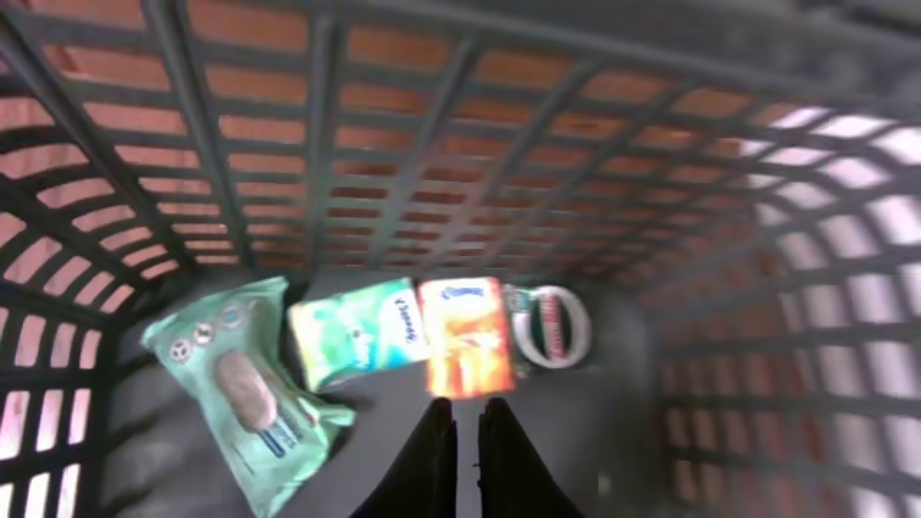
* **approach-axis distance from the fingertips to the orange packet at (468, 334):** 16.8 centimetres
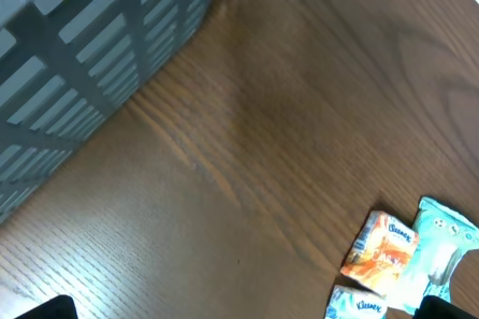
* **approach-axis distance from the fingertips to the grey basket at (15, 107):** 6.3 centimetres
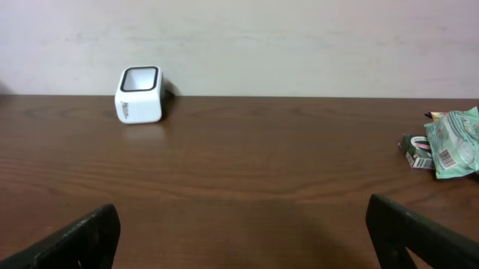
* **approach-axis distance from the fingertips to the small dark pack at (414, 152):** 26.2 centimetres
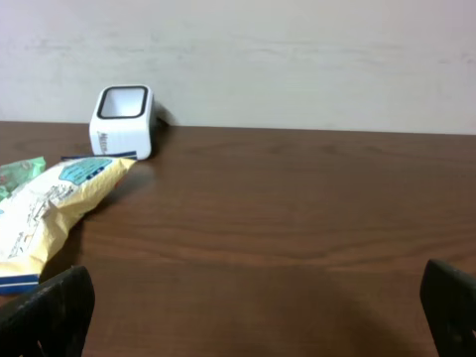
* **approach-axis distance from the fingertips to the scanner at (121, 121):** 38.4 centimetres
